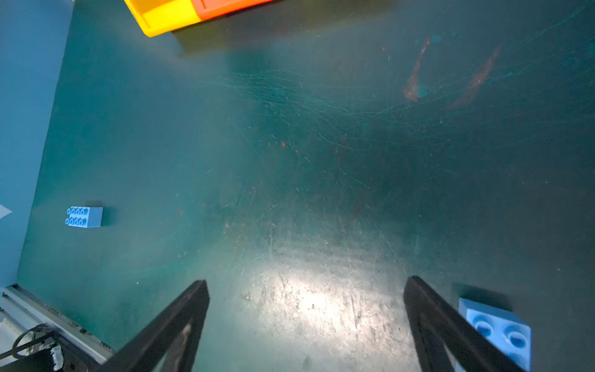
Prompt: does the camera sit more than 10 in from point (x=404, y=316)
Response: no

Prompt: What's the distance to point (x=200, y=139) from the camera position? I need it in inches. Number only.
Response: 11.4

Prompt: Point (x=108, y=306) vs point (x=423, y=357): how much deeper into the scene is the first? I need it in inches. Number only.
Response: 9.5

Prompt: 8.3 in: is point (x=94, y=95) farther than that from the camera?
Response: yes

